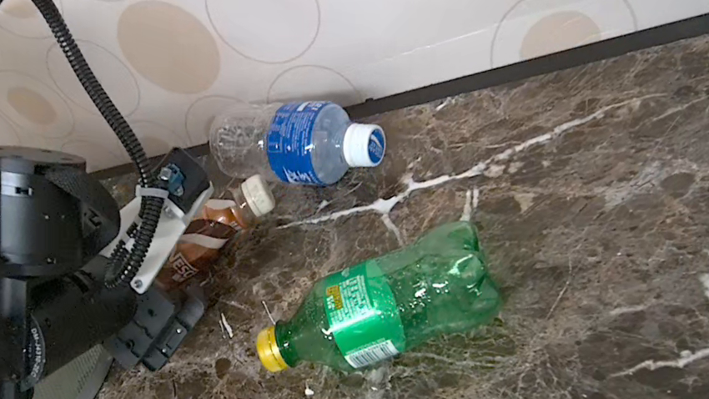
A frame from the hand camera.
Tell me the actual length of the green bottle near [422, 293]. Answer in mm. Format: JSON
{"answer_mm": 157}
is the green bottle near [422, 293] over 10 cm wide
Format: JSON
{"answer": false}
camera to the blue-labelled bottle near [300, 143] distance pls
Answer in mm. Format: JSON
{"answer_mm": 441}
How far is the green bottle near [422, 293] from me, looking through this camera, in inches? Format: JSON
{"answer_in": 13.0}
